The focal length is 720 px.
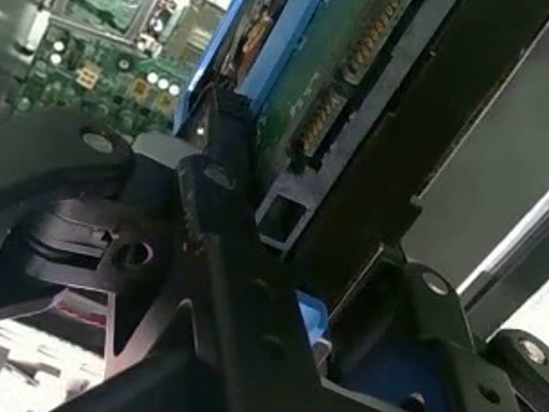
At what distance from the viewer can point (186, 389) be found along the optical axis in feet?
0.260

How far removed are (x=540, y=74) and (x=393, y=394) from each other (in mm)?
311

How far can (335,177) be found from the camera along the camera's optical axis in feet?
0.387

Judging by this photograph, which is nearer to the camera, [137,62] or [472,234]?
[472,234]

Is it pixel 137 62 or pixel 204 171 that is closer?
pixel 204 171

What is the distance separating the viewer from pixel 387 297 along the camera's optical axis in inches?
4.91

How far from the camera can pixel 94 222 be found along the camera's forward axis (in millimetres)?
108

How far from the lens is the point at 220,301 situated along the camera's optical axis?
8.4cm

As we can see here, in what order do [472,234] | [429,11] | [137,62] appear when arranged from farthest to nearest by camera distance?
[137,62]
[472,234]
[429,11]

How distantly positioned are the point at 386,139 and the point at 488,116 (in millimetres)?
318

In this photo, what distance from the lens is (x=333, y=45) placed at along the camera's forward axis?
0.120 metres

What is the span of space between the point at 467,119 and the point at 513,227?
0.213 meters

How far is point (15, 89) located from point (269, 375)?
15.72 inches

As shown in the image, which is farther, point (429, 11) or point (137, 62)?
point (137, 62)

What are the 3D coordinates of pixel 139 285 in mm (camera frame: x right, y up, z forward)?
(-21, -12, 109)

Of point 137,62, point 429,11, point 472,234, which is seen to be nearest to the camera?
point 429,11

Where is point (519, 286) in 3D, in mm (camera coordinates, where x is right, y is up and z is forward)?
(107, -36, 319)

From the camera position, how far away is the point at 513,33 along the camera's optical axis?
4.14 inches

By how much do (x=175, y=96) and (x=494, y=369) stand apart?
0.349 meters

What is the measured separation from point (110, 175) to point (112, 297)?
1.9cm

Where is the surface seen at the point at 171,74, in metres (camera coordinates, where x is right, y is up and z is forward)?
(-0.062, 0.079, 0.428)

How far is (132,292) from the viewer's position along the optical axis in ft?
0.356

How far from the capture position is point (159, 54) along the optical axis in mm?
420
